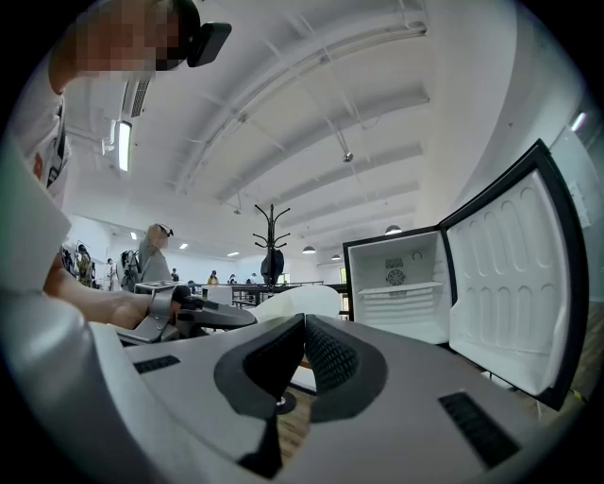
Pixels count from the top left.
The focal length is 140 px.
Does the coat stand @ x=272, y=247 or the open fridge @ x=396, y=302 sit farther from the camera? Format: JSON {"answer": "coat stand"}
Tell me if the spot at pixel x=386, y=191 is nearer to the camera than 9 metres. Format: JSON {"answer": true}
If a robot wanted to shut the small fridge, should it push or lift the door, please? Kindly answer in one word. Push
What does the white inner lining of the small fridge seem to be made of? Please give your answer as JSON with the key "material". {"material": "plastic"}
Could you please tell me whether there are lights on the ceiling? Yes, there are.
